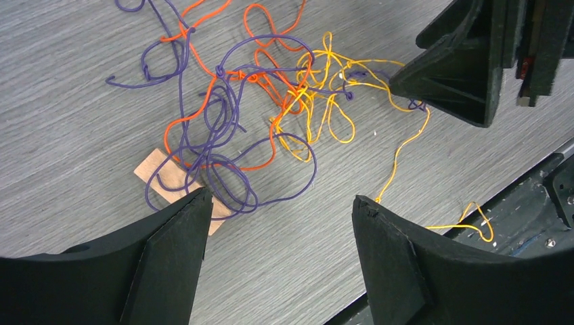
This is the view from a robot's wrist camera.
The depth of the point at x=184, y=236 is 10.9 cm.
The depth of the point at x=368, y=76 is 27.2 cm.
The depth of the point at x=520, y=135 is 32.1 cm.
